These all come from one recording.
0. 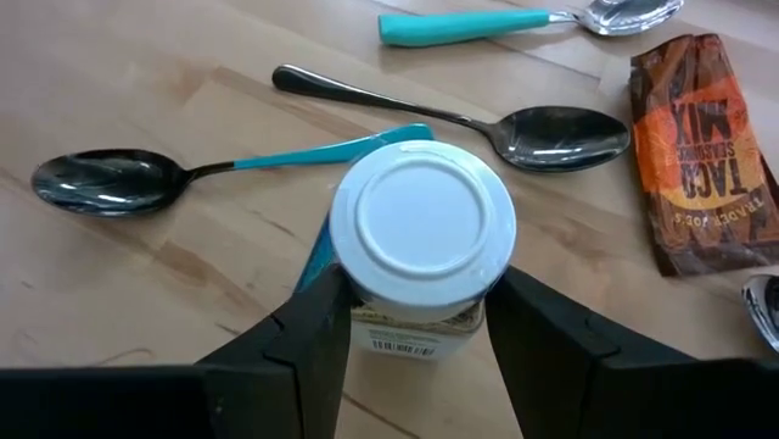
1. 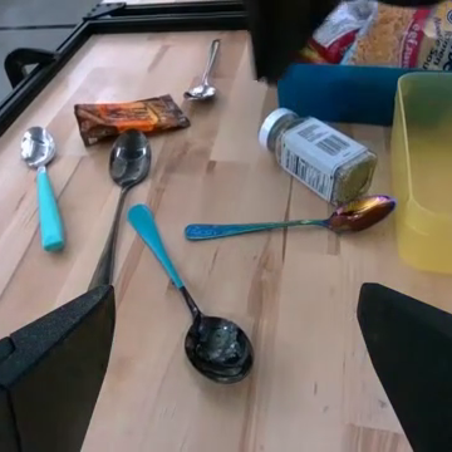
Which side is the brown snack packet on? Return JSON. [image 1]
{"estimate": "left"}
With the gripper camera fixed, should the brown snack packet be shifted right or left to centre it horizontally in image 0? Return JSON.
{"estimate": "left"}
